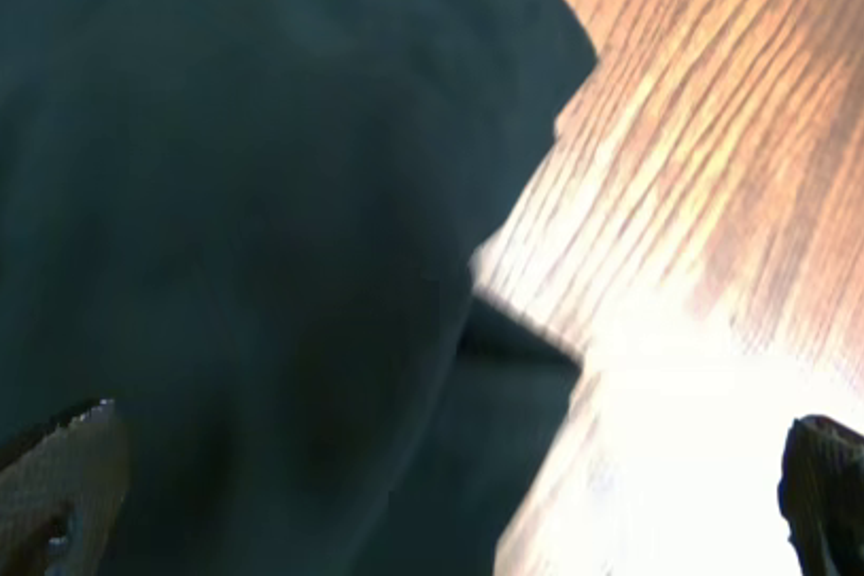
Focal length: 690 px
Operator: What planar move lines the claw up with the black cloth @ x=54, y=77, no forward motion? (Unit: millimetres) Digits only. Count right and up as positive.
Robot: -128, 10
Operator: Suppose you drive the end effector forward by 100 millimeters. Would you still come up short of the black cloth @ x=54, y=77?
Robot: yes
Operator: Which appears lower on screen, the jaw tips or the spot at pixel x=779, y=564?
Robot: the spot at pixel x=779, y=564
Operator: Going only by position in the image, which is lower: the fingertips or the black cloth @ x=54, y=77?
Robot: the fingertips
